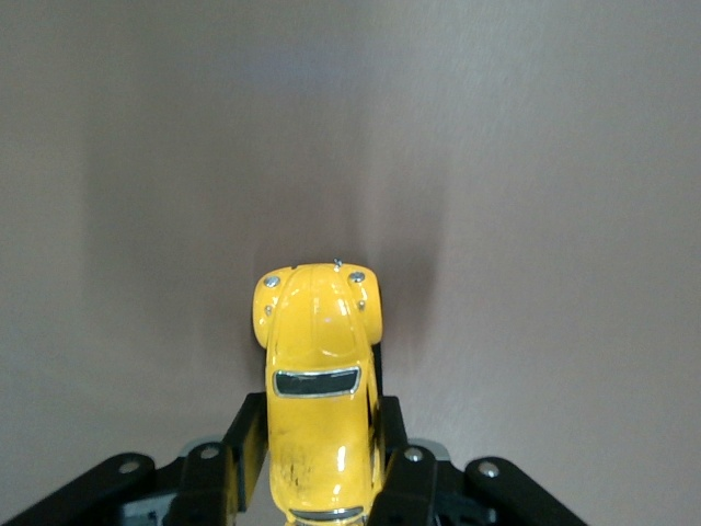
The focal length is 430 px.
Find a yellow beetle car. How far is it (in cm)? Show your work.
Location: (320, 378)
Opposite edges: (268, 397), (377, 391)
Span in pixels = √((377 - 268)² + (397 - 391)²) = 109 px
Actual span ≈ 3.8 cm
Depth = focal length × actual span / span in pixels = 430 × 3.8 / 109 = 15.0 cm
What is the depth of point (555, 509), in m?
0.094
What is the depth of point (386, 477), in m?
0.107
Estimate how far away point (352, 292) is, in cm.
15.3
